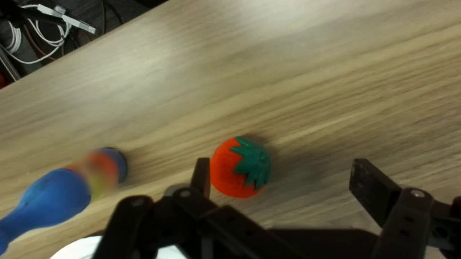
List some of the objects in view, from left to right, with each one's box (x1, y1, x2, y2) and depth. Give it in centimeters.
1. white cable: [0, 4, 72, 64], 134.1 cm
2. blue bowling pin: [0, 148, 127, 255], 15.7 cm

